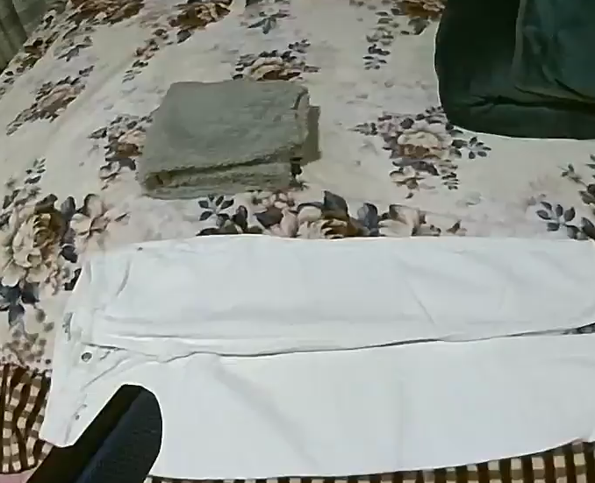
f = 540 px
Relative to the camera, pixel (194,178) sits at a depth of 36.5 inches.
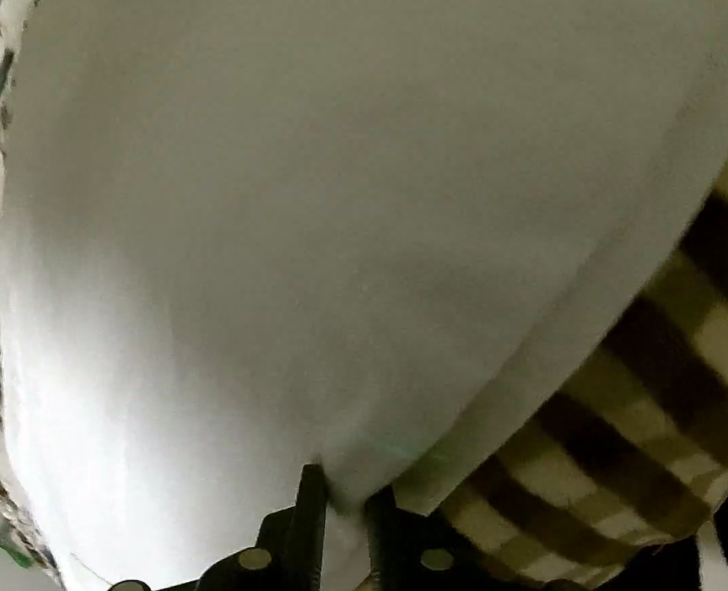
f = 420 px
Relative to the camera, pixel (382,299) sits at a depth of 3.3 inches.
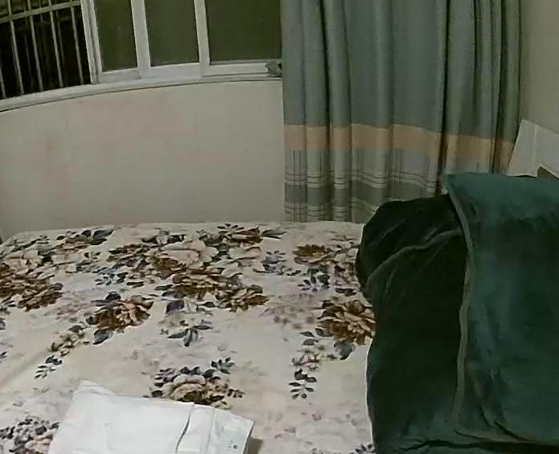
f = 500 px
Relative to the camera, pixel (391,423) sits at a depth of 31.9 inches.
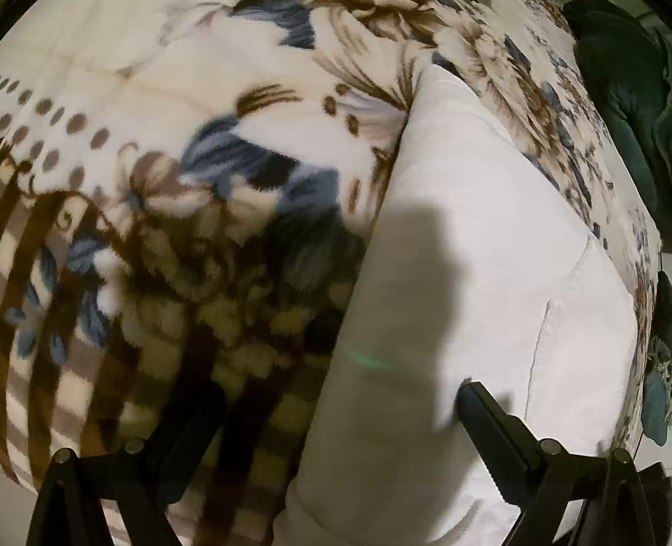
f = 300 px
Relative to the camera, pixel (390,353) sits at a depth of 4.0 inches.
